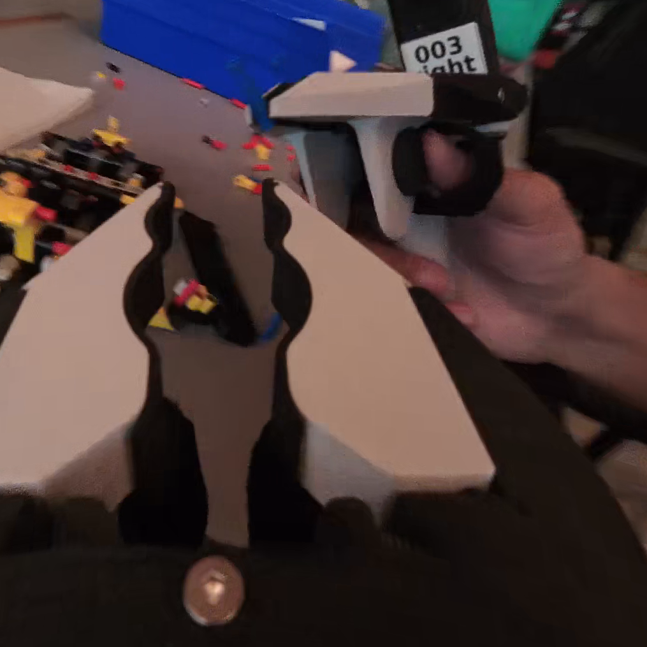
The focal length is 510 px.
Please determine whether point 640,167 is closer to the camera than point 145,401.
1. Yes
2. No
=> 2. No
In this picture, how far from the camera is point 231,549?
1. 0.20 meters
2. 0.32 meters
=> 1. 0.20 meters
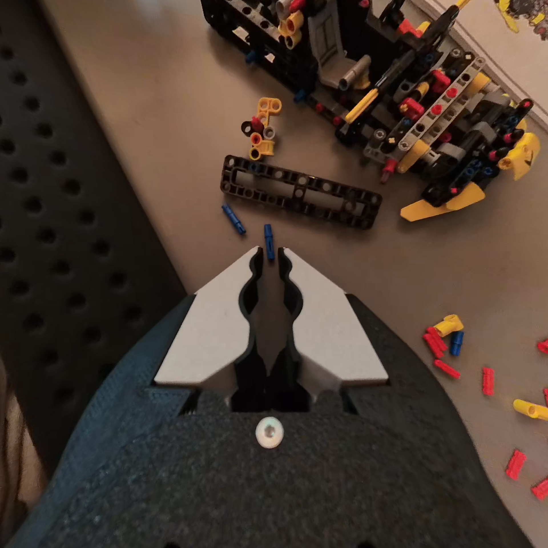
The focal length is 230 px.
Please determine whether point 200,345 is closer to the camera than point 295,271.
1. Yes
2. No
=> 1. Yes
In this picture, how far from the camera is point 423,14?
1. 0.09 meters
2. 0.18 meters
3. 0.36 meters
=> 2. 0.18 meters
